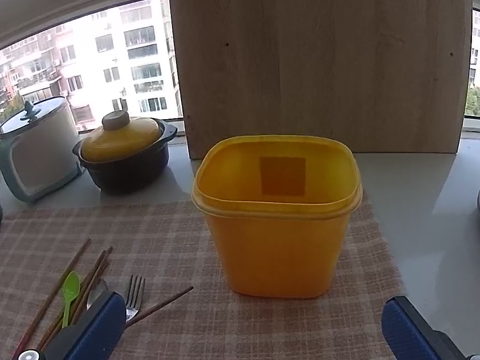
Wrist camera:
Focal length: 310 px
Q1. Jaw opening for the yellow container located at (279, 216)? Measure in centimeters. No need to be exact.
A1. The yellow container located at (279, 216): about 12 cm.

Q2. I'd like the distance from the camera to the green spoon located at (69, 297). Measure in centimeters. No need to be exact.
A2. 32 cm, roughly.

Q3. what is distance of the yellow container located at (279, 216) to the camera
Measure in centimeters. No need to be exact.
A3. 23 cm, roughly.

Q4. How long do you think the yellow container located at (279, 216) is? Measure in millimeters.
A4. It comes to about 171 mm.

